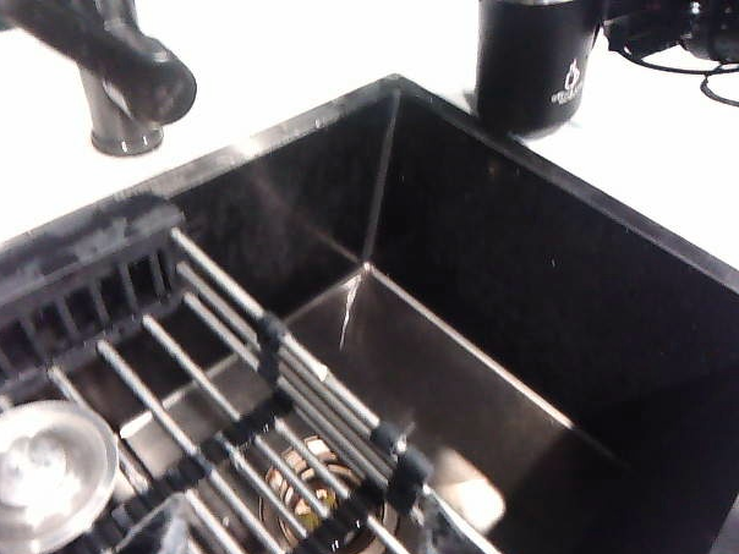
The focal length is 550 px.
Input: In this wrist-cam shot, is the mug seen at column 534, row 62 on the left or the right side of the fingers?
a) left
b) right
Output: b
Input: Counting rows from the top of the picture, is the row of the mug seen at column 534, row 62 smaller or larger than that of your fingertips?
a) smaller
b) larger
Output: a
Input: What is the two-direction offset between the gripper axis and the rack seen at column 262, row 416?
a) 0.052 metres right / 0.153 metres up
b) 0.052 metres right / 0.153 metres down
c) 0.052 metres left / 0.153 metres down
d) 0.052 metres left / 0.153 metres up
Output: c
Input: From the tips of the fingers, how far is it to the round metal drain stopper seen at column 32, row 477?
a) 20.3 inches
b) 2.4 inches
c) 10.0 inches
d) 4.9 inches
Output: c
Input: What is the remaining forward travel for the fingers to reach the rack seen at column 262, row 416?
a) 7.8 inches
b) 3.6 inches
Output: a
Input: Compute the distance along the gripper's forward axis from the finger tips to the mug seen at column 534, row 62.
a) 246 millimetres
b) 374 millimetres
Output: b
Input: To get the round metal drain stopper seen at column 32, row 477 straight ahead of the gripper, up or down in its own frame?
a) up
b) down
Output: b
